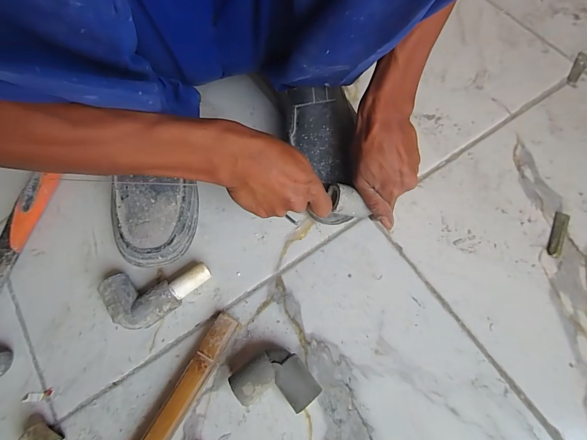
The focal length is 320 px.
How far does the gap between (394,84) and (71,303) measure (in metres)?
0.422

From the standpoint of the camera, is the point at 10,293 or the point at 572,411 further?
the point at 10,293

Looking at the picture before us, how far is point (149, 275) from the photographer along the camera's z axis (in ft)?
1.250

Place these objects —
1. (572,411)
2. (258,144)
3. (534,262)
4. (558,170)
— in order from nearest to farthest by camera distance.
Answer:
(258,144)
(572,411)
(534,262)
(558,170)

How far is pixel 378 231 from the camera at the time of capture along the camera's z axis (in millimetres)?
391

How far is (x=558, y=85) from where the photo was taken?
465 millimetres

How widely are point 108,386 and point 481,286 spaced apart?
1.377 feet

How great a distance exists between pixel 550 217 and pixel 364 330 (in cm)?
26.7

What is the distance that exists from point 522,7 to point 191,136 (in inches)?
23.54

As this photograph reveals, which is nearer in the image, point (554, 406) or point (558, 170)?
point (554, 406)

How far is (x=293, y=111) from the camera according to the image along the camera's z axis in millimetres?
376

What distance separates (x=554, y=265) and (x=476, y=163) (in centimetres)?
14.9

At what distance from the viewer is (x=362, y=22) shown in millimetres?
202

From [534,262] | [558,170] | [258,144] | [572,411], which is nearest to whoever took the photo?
[258,144]

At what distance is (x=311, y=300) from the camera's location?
14.37 inches

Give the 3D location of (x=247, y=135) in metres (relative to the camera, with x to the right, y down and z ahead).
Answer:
(-0.040, -0.074, 0.281)

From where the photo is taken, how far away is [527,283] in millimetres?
363

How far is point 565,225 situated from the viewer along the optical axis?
383 millimetres

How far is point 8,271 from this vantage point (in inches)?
14.91

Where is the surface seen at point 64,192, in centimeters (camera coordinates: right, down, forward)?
(-30.0, -3.6, 42.4)

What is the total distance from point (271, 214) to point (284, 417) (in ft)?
0.664

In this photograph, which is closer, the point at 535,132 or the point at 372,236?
the point at 372,236

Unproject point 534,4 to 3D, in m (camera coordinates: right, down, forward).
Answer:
(0.393, -0.351, 0.527)
